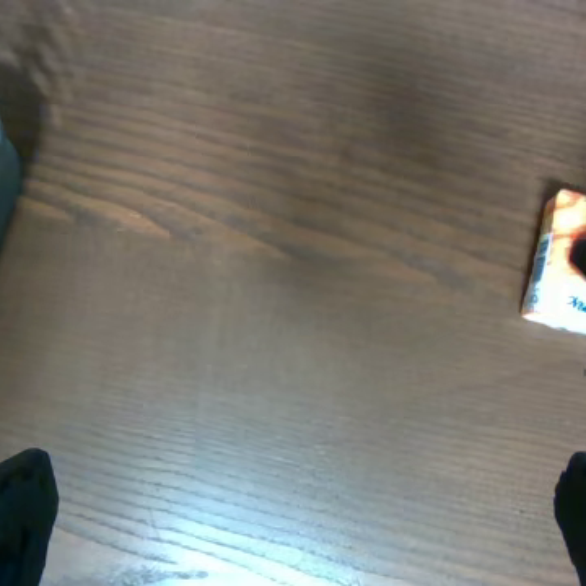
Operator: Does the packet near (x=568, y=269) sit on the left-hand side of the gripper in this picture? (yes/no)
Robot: No
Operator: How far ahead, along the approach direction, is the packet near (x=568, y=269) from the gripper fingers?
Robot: 200 mm
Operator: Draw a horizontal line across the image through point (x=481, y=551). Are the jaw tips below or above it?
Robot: Above
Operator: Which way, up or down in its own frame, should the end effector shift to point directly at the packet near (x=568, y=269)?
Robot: Down
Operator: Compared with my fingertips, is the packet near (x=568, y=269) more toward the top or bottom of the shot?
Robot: Top
